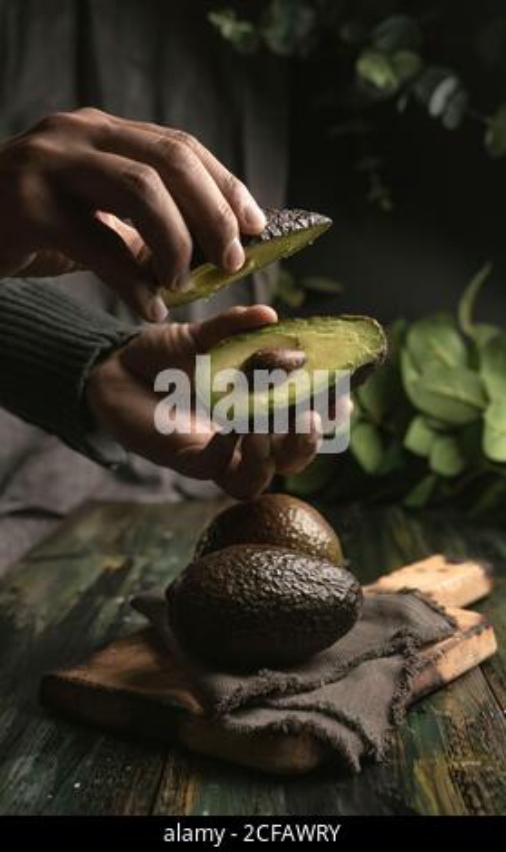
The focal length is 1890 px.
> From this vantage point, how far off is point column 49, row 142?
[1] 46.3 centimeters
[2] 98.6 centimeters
2
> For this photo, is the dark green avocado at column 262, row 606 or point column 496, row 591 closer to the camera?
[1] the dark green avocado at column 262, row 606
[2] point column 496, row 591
1
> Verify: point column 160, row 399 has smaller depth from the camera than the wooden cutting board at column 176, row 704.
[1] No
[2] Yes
1
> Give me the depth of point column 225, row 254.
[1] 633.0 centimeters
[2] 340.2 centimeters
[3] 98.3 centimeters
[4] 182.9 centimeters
3
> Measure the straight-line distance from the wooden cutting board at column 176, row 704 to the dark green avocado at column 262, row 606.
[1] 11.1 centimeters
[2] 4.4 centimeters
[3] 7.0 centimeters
3
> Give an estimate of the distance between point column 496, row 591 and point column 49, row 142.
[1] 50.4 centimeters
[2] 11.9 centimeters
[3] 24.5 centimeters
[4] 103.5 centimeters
1
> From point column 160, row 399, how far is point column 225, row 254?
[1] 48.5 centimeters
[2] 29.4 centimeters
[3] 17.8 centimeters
2
